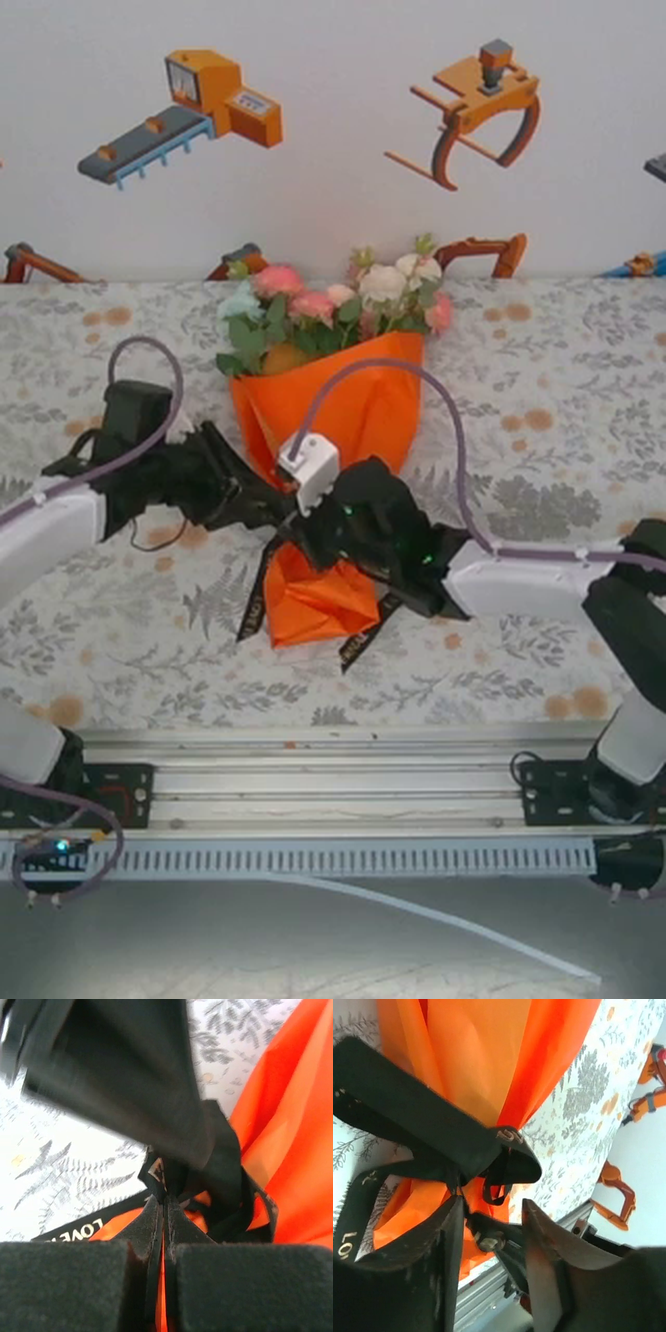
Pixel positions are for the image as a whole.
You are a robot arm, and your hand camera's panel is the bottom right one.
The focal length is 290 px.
The depth of the ribbon knot at (477, 1147) is 15.6 centimetres.
The lateral move that lines the hand up with the ribbon knot at (477, 1147) is 0.8 centimetres to the left.
